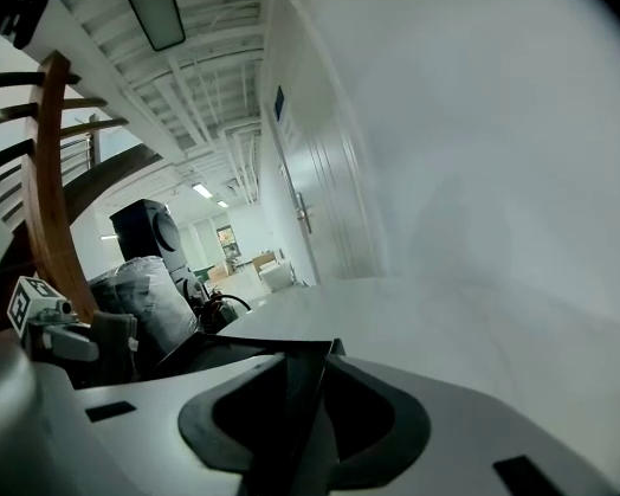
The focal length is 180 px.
How far is the box at pixel [220, 353] to the spot at pixel [439, 224]? -> 48.9 cm.
Estimate depth: the spot at pixel [183, 275]. -> 189.1 cm.
How far does the spot at pixel [460, 214] sit from the spot at pixel [183, 275]? -> 246.9 cm.
Check which of the box at pixel [220, 353] and the spot at pixel [206, 249] is farther from the camera. -> The spot at pixel [206, 249].
how far away is the spot at pixel [460, 214] from the camera in this shot -> 30.4 cm.
